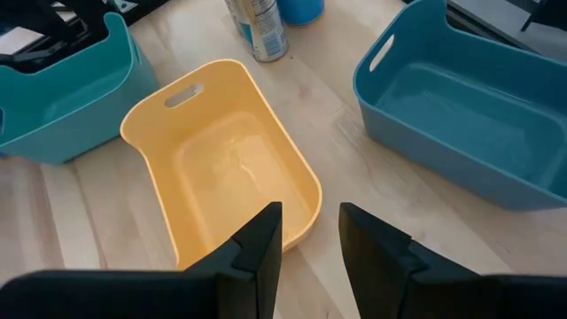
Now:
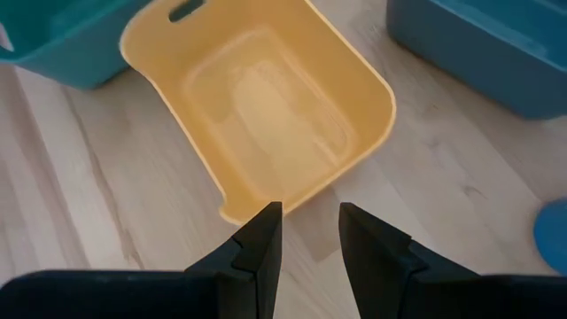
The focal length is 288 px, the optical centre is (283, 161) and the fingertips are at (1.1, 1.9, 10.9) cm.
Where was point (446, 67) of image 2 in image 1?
[424, 165]
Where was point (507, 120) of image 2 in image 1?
[491, 212]
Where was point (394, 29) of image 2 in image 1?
[370, 129]
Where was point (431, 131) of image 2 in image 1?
[417, 225]
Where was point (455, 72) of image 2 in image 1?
[433, 169]
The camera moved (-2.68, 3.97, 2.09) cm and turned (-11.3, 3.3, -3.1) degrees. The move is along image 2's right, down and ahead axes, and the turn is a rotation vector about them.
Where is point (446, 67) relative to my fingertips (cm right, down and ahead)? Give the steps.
Same point in image 1: (424, 165)
Lens distortion: small
With the camera's turn undone = (424, 165) rotated by (11.3, -3.3, 3.1) degrees = (407, 115)
Parallax in y = 115 - 67 = 48 px
Pixels from centre = 115 - 161 = -46 px
Depth = (focal length * move down - pixels from centre * move ahead) / parallax = (288 * 3.97 - (-46) * 2.09) / 48 = (1143.36 - (-96.14)) / 48 = 1239.5 / 48 = 25.8 cm
Right of the camera: about 14.8 cm
Down from the camera: about -8.5 cm
From the fingertips = (right, down, depth) - fingertips = (14.8, -8.5, 25.8) - (1.1, 1.9, 10.9) = (13.7, -10.4, 14.9) cm
Would closing now pinch that exact spot? no
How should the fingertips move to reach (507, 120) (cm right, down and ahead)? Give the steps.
Same point in image 1: (491, 212)
Lens distortion: small
With the camera's turn undone = (491, 212) rotated by (11.3, -3.3, 3.1) degrees = (462, 164)
Parallax in x = 462 - 507 = -45 px
Pixels from centre = 462 - 283 = 179 px
Depth = (focal length * move right - pixels from centre * move ahead) / parallax = (288 * (-2.68) - 179 * 2.09) / (-45) = (-771.84 - 374.11) / (-45) = -1145.95 / (-45) = 25.5 cm
Right of the camera: about 20.0 cm
Down from the camera: about -3.6 cm
From the fingertips = (right, down, depth) - fingertips = (20.0, -3.6, 25.5) - (1.1, 1.9, 10.9) = (18.9, -5.5, 14.6) cm
Would closing now pinch that exact spot? no
